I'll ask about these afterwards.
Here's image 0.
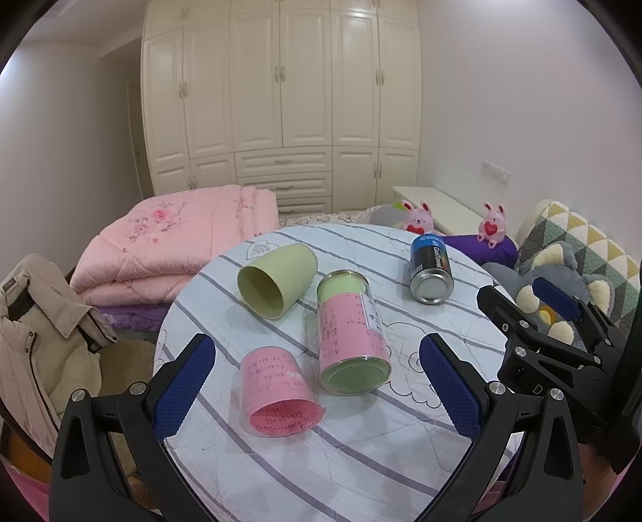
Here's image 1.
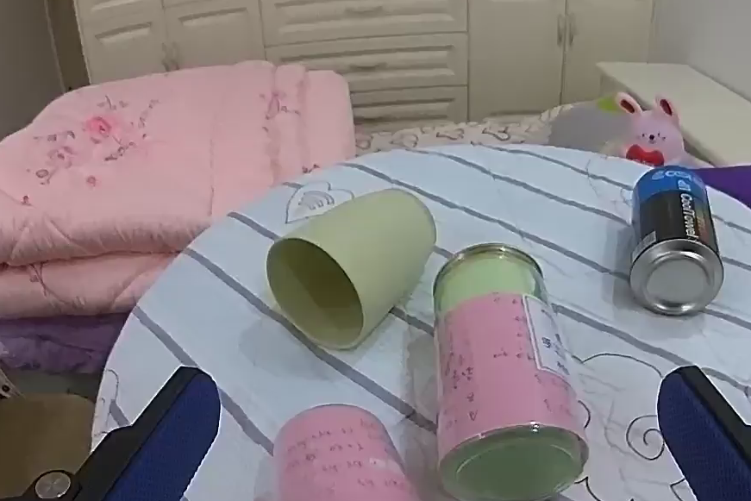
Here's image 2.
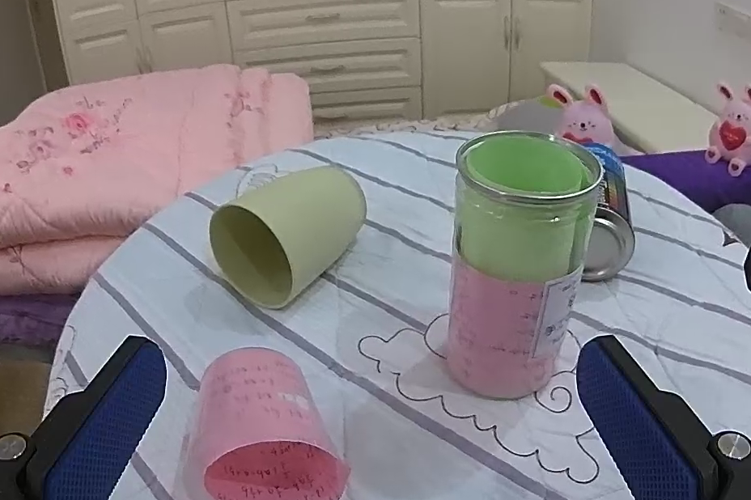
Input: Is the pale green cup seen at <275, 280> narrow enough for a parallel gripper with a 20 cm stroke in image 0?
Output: Yes
